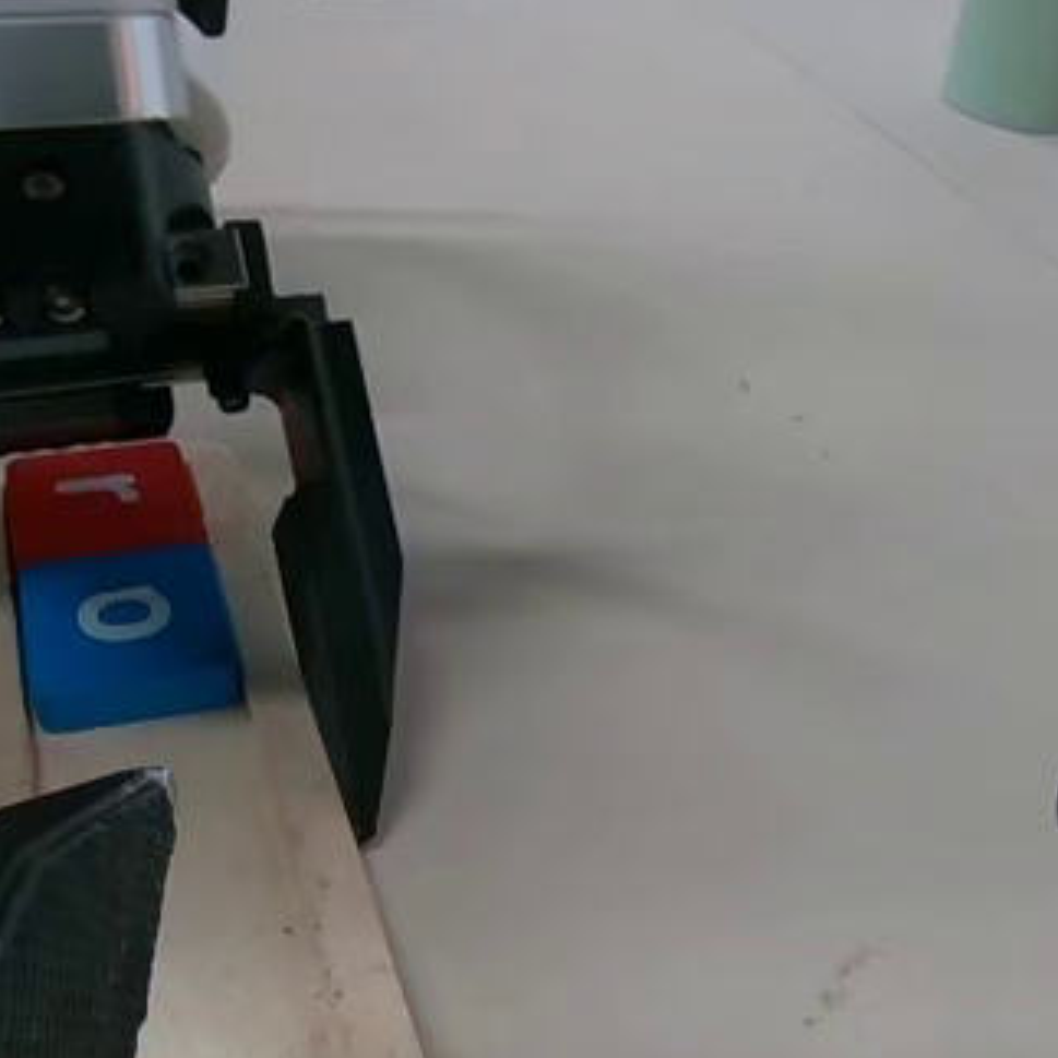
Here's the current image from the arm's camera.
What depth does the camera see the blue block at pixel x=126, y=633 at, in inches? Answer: 8 in
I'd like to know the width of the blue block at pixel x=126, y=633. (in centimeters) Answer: 3 cm
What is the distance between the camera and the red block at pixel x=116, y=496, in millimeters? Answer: 221 mm
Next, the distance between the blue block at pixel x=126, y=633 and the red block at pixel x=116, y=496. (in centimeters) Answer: 4 cm
